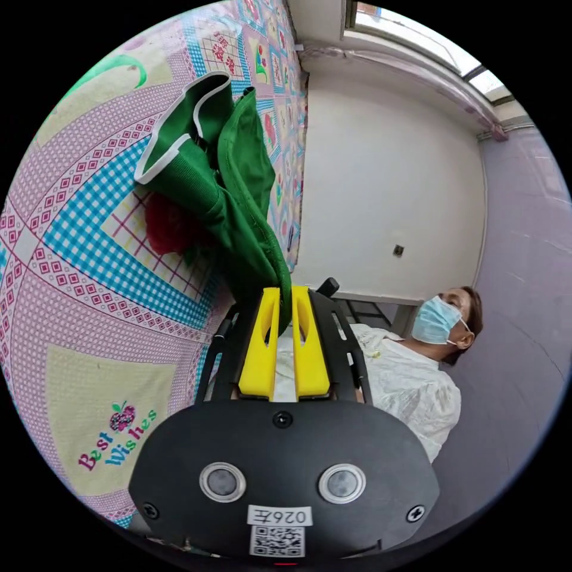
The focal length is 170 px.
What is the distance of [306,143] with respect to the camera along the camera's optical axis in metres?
1.133

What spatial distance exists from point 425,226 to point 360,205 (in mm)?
707

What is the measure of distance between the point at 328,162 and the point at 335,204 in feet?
1.275

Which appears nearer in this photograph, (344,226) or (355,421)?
(355,421)

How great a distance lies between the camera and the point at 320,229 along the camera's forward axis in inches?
56.16

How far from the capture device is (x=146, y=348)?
12.0 centimetres

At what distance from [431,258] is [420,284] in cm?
29.6

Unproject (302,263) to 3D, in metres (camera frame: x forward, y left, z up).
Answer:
(1.579, -0.138, 0.267)

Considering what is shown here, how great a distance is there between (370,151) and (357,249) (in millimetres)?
936

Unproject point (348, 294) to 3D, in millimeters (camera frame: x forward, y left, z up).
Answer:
(1570, -596, -29)

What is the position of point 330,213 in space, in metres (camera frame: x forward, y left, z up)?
(1.356, -0.380, 0.687)

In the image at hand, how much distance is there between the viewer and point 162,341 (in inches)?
5.62

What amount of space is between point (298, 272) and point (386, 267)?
878 mm

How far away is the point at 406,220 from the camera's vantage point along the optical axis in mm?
1243

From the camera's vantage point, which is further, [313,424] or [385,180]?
[385,180]

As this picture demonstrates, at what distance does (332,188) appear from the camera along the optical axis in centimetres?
126.8

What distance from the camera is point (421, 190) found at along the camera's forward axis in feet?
3.585

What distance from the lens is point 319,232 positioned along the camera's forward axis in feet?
4.721

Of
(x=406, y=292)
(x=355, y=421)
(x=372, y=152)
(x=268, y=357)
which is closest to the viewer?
(x=355, y=421)

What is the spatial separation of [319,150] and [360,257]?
1.043 metres

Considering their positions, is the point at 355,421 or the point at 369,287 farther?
the point at 369,287

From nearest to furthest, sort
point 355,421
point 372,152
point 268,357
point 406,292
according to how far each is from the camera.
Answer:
point 355,421
point 268,357
point 372,152
point 406,292

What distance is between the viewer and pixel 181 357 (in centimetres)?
17.3
